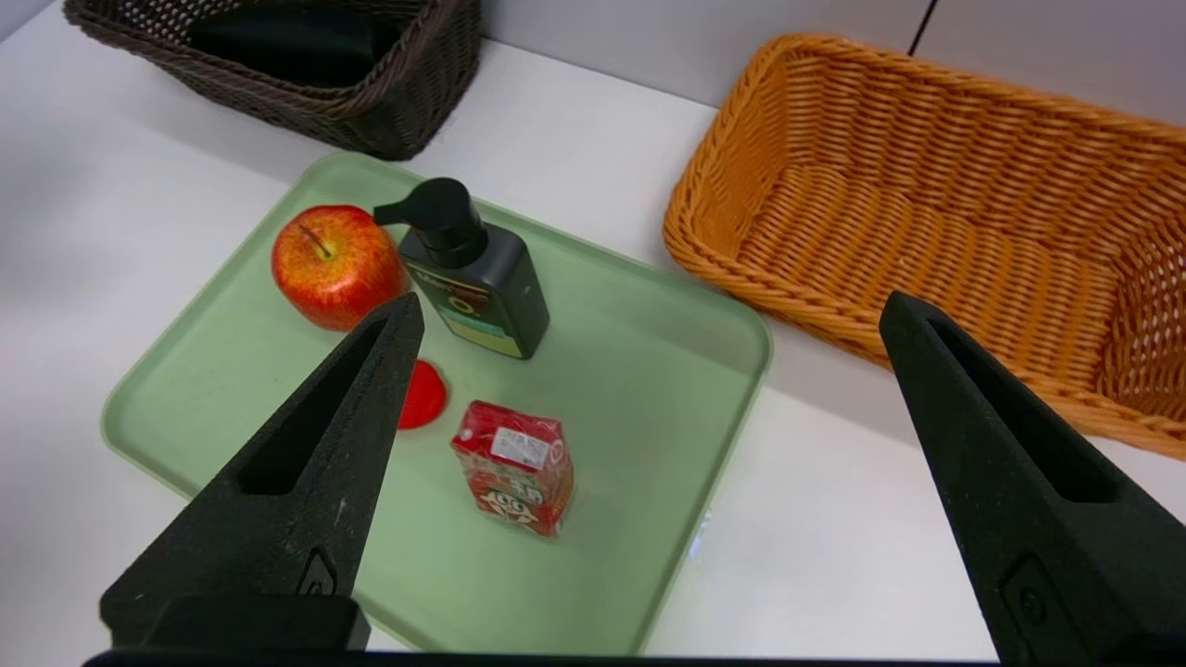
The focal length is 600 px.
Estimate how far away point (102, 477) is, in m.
0.383
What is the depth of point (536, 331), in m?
0.380
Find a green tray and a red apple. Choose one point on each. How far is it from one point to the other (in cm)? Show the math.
Green tray: pixel (644, 371), depth ≈ 38.4 cm
Red apple: pixel (335, 257), depth ≈ 36.4 cm
Difference across the image ≈ 20.1 cm
Depth difference = 38.4 − 36.4 = 2.0 cm
Total distance = √(difference across the image² + depth difference²) = √(20.1² + 2.0²) = 20.2 cm
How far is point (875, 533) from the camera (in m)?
0.333
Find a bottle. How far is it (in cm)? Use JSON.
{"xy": [467, 257], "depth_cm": 30.4}
